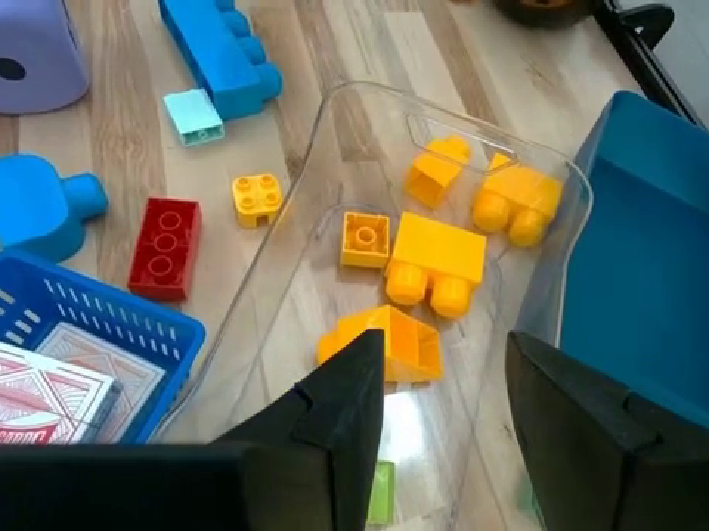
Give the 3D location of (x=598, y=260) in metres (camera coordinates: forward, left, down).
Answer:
(0.389, -0.208, -0.005)

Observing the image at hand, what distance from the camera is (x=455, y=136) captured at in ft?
1.29

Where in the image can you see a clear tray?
(300, 280)

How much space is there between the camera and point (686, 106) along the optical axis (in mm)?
475

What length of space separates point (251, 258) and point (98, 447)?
12.27 inches

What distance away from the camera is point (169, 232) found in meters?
0.32

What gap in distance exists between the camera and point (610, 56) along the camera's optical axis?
52.9 cm

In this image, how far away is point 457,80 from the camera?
466 mm

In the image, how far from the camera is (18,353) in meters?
0.24

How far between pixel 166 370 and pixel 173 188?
14.1 centimetres

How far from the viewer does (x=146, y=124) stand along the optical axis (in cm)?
38.4

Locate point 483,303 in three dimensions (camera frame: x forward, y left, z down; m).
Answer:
(0.353, -0.097, 0.028)

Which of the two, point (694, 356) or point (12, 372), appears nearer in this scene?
point (12, 372)

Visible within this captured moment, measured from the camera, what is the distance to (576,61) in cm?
51.3

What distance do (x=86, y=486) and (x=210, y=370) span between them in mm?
280

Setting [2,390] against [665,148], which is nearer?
[2,390]

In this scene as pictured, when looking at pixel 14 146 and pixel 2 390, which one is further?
pixel 14 146

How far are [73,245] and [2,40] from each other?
5.30 inches
